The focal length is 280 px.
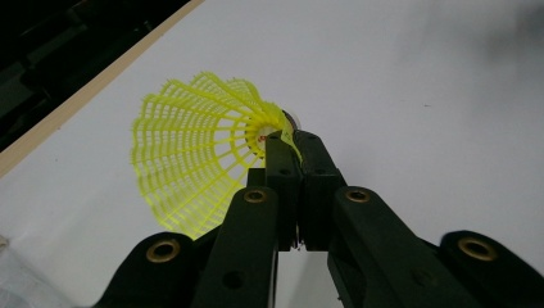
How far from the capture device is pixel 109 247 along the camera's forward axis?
204 millimetres

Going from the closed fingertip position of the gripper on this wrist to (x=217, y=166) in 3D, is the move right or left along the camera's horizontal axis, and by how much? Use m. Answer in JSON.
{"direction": "left", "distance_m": 0.040}

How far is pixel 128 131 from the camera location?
0.29 metres

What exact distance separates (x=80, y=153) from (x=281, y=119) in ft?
0.81

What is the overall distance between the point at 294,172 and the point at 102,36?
4.376ft

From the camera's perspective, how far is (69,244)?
213mm

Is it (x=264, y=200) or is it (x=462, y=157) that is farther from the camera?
(x=462, y=157)

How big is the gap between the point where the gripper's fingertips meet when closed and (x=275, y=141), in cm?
1.2

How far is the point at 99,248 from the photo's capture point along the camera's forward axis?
0.20m

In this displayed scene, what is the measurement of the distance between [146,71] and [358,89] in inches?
10.83

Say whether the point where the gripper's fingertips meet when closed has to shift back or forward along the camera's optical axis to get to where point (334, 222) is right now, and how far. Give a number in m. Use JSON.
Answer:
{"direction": "back", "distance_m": 0.031}

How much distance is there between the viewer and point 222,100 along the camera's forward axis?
147 mm

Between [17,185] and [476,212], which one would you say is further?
[17,185]

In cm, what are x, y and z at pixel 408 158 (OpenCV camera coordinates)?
(9.7, 0.3, 19.8)

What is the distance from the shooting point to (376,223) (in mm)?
64

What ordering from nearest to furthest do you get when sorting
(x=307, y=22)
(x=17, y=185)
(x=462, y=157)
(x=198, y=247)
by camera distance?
(x=198, y=247)
(x=462, y=157)
(x=17, y=185)
(x=307, y=22)

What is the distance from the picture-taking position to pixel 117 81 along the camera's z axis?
368 millimetres

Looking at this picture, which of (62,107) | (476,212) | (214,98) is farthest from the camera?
(62,107)

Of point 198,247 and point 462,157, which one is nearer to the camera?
point 198,247

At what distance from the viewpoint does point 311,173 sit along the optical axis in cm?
8.2

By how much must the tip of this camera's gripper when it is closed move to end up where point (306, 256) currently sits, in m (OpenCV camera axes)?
(0.011, 0.060, 0.058)

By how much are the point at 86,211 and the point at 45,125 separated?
23.8 centimetres

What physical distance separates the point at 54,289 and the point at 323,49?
1.048ft

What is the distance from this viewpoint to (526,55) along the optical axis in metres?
0.24

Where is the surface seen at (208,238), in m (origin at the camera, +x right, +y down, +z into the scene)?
(-0.016, 0.022, 0.072)

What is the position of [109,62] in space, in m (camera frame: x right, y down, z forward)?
(-0.604, -0.342, 1.027)

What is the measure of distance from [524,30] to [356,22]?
0.16 metres
